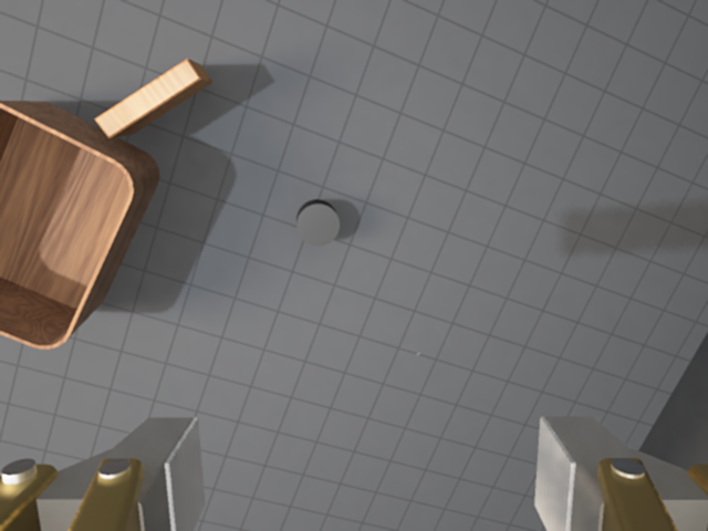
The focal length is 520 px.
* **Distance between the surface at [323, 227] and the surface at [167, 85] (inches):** 4.2
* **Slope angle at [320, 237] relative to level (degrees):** 0
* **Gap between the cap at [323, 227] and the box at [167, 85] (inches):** 3.2
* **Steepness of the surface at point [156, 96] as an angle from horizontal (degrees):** 1
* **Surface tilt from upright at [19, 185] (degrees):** 90
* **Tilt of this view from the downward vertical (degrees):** 18
